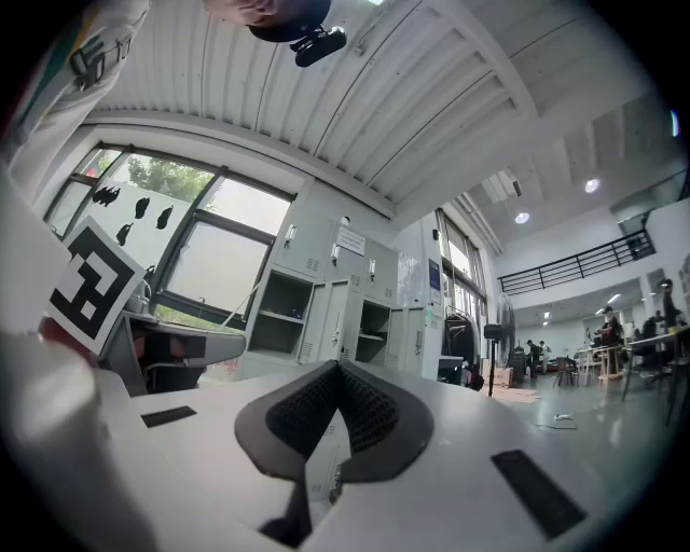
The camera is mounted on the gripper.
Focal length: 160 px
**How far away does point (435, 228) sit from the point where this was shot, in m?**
2.75 m

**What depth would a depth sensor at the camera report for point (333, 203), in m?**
1.66 m

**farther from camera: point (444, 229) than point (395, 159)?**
yep

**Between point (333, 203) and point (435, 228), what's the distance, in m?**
2.15 m

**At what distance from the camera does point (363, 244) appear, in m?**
1.12 m

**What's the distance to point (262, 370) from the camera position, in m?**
0.64 m

